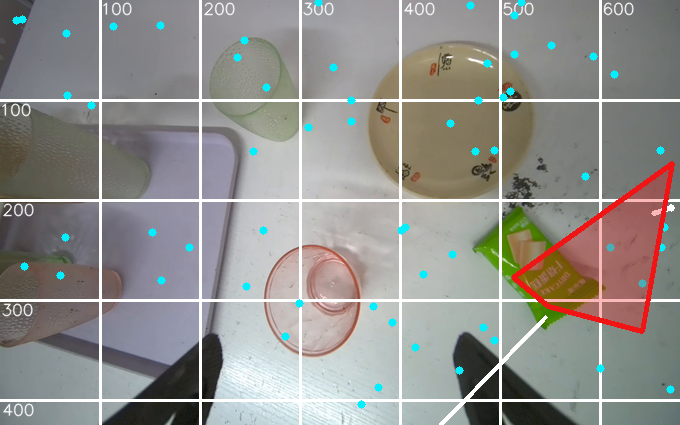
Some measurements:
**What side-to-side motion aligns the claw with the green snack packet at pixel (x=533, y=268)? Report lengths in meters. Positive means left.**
-0.16

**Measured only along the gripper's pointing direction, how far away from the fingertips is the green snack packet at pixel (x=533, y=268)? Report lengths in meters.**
0.09

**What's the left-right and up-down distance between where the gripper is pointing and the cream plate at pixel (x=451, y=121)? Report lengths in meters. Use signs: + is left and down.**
[-0.12, -0.05]

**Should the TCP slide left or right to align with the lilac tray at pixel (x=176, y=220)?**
left

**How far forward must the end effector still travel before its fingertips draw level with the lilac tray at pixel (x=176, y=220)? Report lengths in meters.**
0.20

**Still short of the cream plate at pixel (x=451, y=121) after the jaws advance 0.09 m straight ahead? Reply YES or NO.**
YES.

